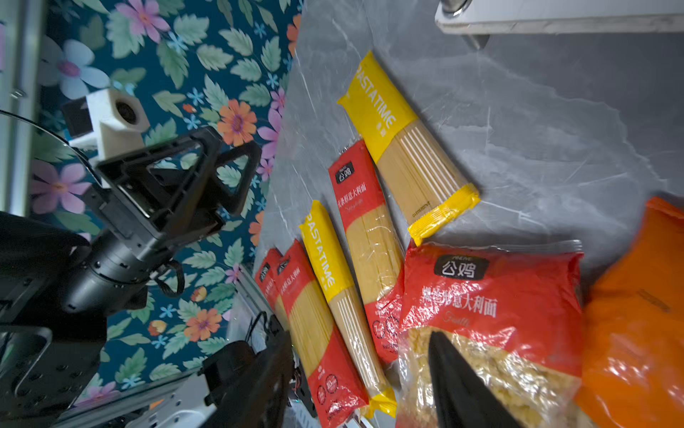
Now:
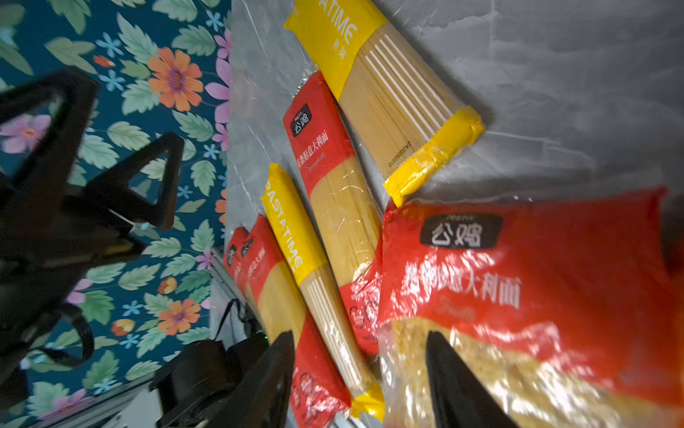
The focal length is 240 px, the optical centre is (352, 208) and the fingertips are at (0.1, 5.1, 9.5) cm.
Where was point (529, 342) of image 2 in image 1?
[500, 340]
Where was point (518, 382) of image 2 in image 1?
[494, 368]
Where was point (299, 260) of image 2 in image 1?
[331, 280]
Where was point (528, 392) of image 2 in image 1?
[500, 373]
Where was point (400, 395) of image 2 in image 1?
[413, 385]
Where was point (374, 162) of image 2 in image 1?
[400, 211]
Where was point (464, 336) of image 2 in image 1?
[461, 337]
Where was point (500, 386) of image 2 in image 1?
[484, 371]
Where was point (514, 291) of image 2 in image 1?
[493, 307]
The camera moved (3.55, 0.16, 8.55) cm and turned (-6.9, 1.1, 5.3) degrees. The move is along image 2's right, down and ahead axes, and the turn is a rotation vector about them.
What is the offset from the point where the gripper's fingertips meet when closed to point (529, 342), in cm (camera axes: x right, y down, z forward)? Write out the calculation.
In image 1: (500, 340)
Lens distortion: small, but non-square pixels can throw off triangulation
Estimated depth ≈ 11.6 cm
Right of the camera ≈ 8.6 cm
Down from the camera ≈ 6.1 cm
Offset = (right, down, depth) − fingertips = (8.6, 6.1, 11.6) − (0.1, 5.1, 9.5) = (8.5, 1.0, 2.1) cm
Is that point where the fingertips would close? no
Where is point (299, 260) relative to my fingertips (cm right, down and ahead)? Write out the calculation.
In image 1: (331, 280)
Lens distortion: small
Corrected for the turn = (331, 280) rotated by (6.9, -1.1, -5.3) degrees = (332, 251)
Disparity in x = 332 − 299 = 33 px
Pixels from centre = 332 − 352 = -20 px
Depth = (focal length × move right − pixels from centre × move ahead) / disparity = (240 × 3.55 − (-20) × 8.55) / 33 = (852 − (-171)) / 33 = 1023 / 33 = 31.0 cm
Right of the camera ≈ -6.9 cm
Down from the camera ≈ 6.2 cm
Offset = (right, down, depth) − fingertips = (-6.9, 6.2, 31.0) − (0.1, 5.1, 9.5) = (-7.0, 1.1, 21.5) cm
Is that point where the fingertips would close? no
